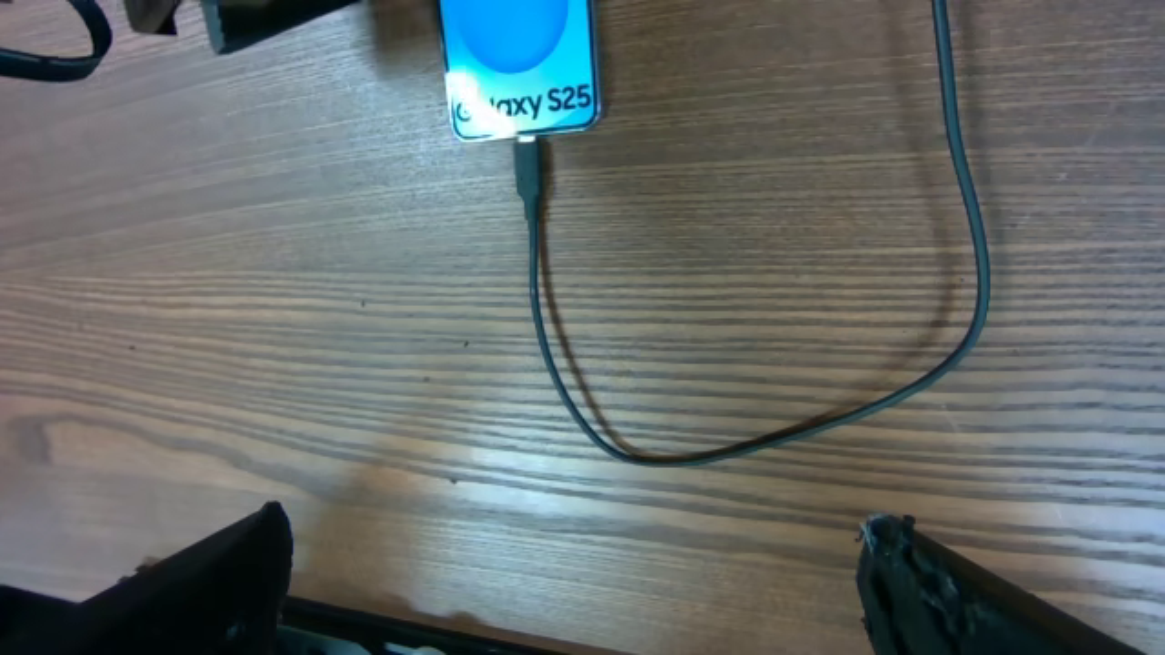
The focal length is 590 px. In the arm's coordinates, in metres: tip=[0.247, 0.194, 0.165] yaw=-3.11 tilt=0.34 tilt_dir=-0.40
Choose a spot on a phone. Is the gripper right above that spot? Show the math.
Phone: at (519, 42)
Spot straight below the gripper: (706, 295)
Gap right in the picture ~ -0.081 m
Gap up in the picture ~ 0.104 m
Picture right, in the arm's axes = (cos(yaw), sin(yaw)) = (cos(-3.11), sin(-3.11)) = (-1.000, -0.032)
Picture up, in the arm's axes = (-sin(yaw), cos(yaw)) = (0.032, -1.000)
Move = gap right * picture right + gap up * picture up = -0.081 * (-1.000, -0.032) + 0.104 * (0.032, -1.000) = (0.084, -0.101) m
New position = tip + move = (0.247, 0.194) + (0.084, -0.101) = (0.331, 0.093) m
Length of the move = sqrt(0.084**2 + (-0.101)**2) = 0.131 m
Lined up (within 0.02 m)? 0.131 >= 0.02, so no
